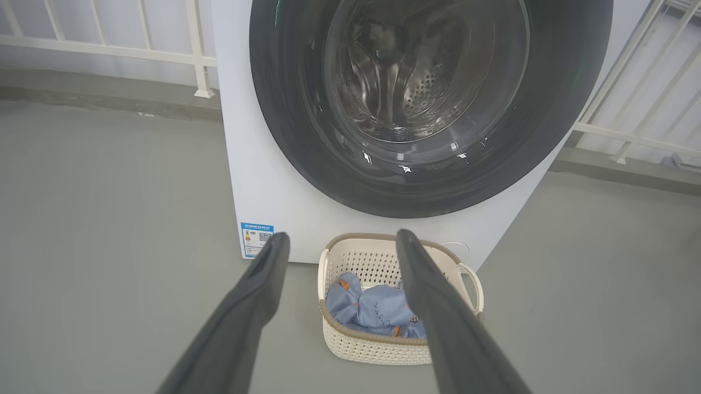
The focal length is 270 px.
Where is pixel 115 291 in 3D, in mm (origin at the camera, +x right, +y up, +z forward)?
(-444, -188, 498)

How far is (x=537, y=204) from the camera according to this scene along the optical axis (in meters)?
1.029

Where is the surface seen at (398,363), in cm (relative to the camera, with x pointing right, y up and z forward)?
(8.5, -29.4, 46.3)

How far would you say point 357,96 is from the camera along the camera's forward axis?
17.22 inches

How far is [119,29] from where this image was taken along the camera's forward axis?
86.9 centimetres

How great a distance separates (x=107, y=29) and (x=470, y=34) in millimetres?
1147

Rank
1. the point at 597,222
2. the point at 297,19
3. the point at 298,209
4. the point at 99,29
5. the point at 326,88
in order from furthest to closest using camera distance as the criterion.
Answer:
1. the point at 597,222
2. the point at 99,29
3. the point at 298,209
4. the point at 326,88
5. the point at 297,19

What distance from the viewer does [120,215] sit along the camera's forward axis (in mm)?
643

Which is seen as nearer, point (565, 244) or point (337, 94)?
point (337, 94)

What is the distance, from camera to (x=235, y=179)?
46.2 cm

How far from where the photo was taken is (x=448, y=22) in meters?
0.376

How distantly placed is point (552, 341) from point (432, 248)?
0.327m

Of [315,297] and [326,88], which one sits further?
[315,297]

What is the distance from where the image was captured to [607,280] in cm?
74.3

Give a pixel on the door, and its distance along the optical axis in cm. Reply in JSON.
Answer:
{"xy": [558, 126], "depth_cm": 39.2}

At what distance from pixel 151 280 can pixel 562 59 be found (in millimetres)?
787

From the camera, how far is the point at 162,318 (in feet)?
1.565

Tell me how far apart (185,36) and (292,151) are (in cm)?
81.9
